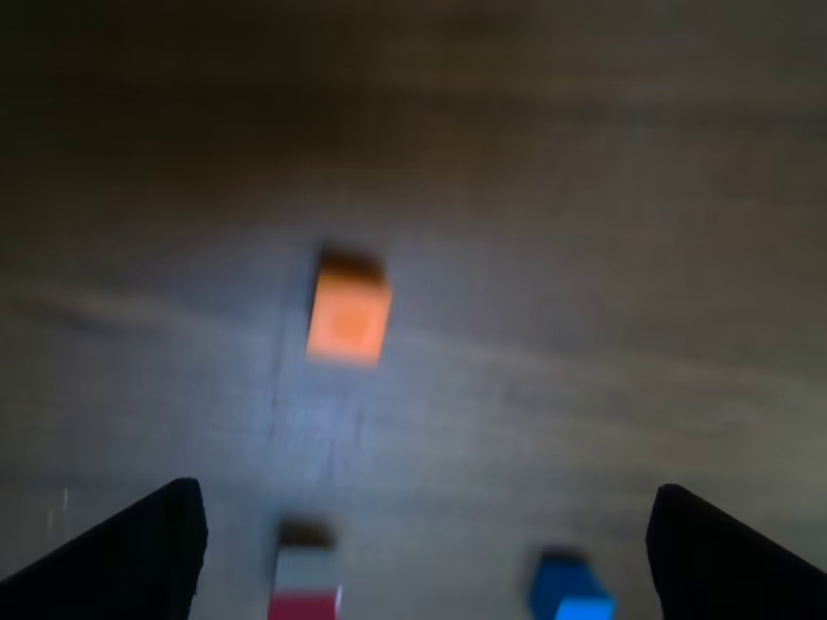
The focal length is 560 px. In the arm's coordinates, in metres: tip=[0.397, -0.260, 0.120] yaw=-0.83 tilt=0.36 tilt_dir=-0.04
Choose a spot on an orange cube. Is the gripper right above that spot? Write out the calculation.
Orange cube: at (348, 314)
Spot straight below the gripper: (365, 351)
Error right in the image ≈ -0.005 m
Error up in the image ≈ 0.014 m
Image right, in the arm's axes = (cos(yaw), sin(yaw)) = (cos(-0.83), sin(-0.83)) = (0.675, -0.738)
Image up, in the arm's axes = (-sin(yaw), cos(yaw)) = (0.738, 0.675)
Move = error right · image right + error up · image up = -0.005 · (0.675, -0.738) + 0.014 · (0.738, 0.675) = (0.007, 0.013) m
New position = tip + move = (0.397, -0.260) + (0.007, 0.013) = (0.404, -0.247) m
Distance to move = √(0.007² + 0.013²) = 0.015 m
Lined up (within 0.02 m)? 0.015 < 0.02, so yes
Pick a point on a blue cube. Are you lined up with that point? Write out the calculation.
Blue cube: at (574, 589)
Spot straight below the gripper: (365, 351)
Error right in the image ≈ 0.090 m
Error up in the image ≈ -0.115 m
Image right, in the arm's axes = (cos(yaw), sin(yaw)) = (cos(-0.83), sin(-0.83)) = (0.675, -0.738)
Image up, in the arm's axes = (-sin(yaw), cos(yaw)) = (0.738, 0.675)
Move = error right · image right + error up · image up = 0.090 · (0.675, -0.738) + (-0.115) · (0.738, 0.675) = (-0.024, -0.144) m
New position = tip + move = (0.397, -0.260) + (-0.024, -0.144) = (0.373, -0.404) m
Distance to move = √((-0.024)² + (-0.144)²) = 0.146 m
Lined up (within 0.02 m)? 0.146 ≥ 0.02, so no
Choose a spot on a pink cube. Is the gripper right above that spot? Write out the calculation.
Pink cube: at (305, 582)
Spot straight below the gripper: (365, 351)
Error right in the image ≈ -0.025 m
Error up in the image ≈ -0.094 m
Image right, in the arm's axes = (cos(yaw), sin(yaw)) = (cos(-0.83), sin(-0.83)) = (0.675, -0.738)
Image up, in the arm's axes = (-sin(yaw), cos(yaw)) = (0.738, 0.675)
Move = error right · image right + error up · image up = -0.025 · (0.675, -0.738) + (-0.094) · (0.738, 0.675) = (-0.086, -0.045) m
New position = tip + move = (0.397, -0.260) + (-0.086, -0.045) = (0.311, -0.305) m
Distance to move = √((-0.086)² + (-0.045)²) = 0.097 m
Lined up (within 0.02 m)? 0.097 ≥ 0.02, so no
